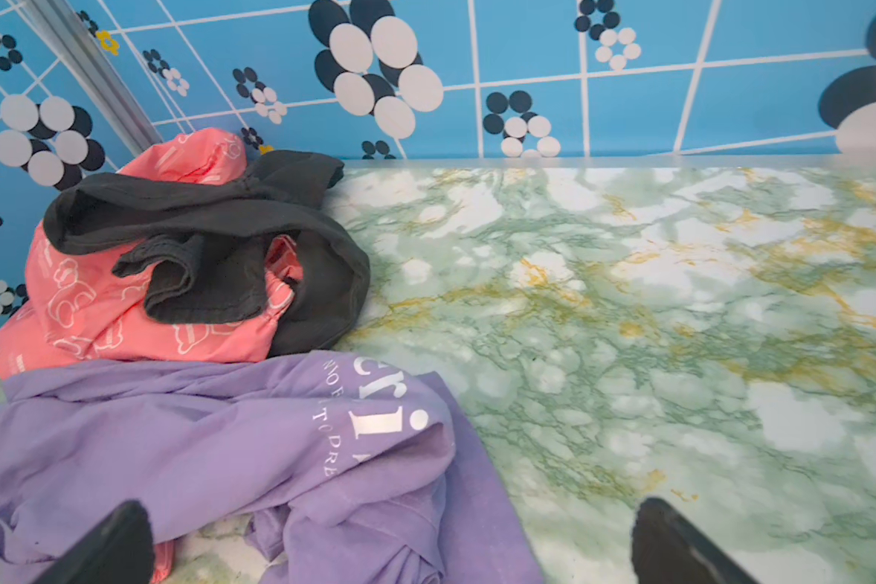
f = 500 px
Between the cloth at <332, 444> and the coral-pink garment at <79, 320>, the one farther from the gripper's fingertips is the coral-pink garment.
Horizontal side of the black garment at <208, 230> where the fingertips appear: right
Sliding the black garment at <208, 230> over to the cloth at <332, 444> would move it in the image in this vertical direction: down.
Against the cloth at <332, 444>, in depth from the camera, the black garment at <208, 230> is farther.
